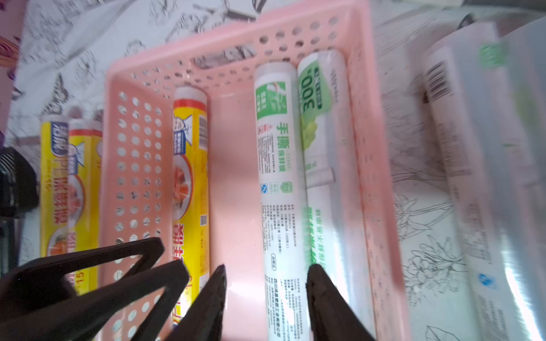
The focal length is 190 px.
[request] Do we move right or left to line up with the basket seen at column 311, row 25?
[reply] Right.
[request] Does the ray from the fingers go within 4 centimeters of the yellow-labelled plastic-wrap roll seen at column 190, row 129? Reply YES or NO.
[reply] NO.
[request] How far forward is the basket, measured from the fingertips along where the gripper points?
[reply] 13.1 centimeters.
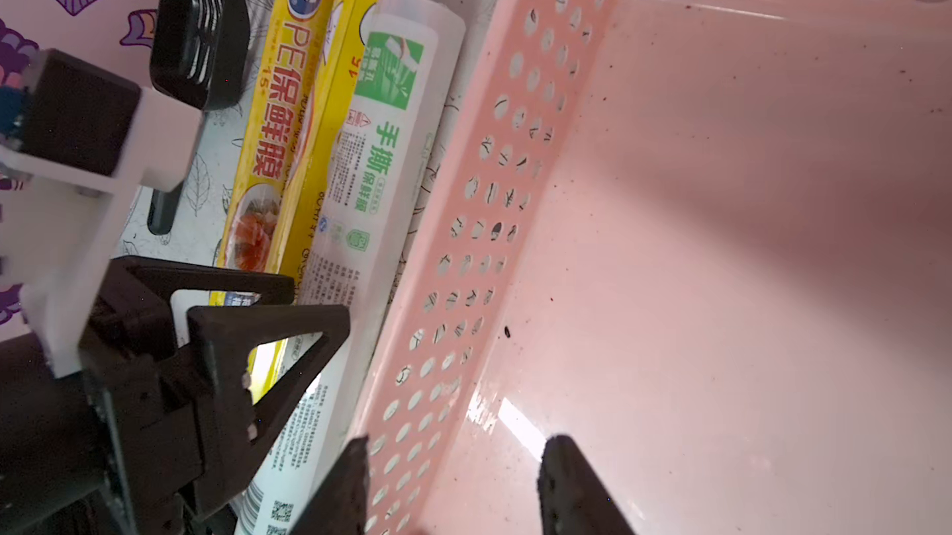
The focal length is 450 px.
[request] Do we move right or left to line up with the black slotted scoop?
[reply] Left.
[request] How far forward is the black slotted scoop, measured from the fingertips along where the gripper points?
[reply] 32.1 centimeters.
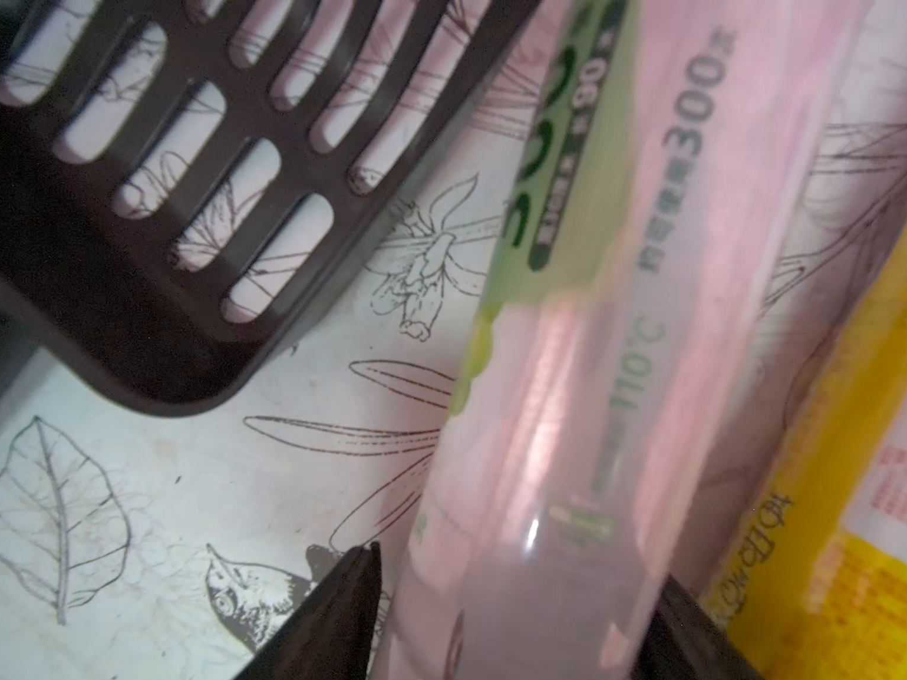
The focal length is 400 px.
[request] Do we move right or left to line up with the black slotted scoop?
[reply] Left.
[request] How far forward is the black slotted scoop, measured from the fingertips along where the gripper points?
[reply] 1.6 centimeters.
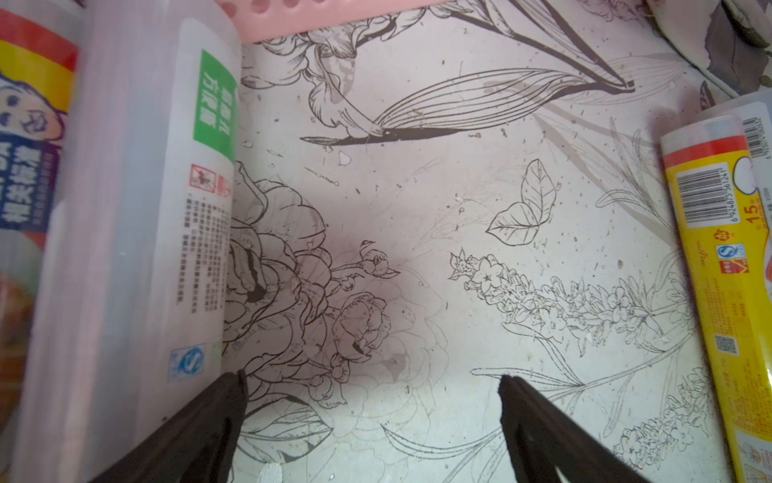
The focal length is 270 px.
[request] Do we move right or left to line up with the pink basket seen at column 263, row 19?
[reply] Left.
[request] How far forward is the pink basket, measured from the fingertips along where the gripper points?
[reply] 9.9 centimeters.
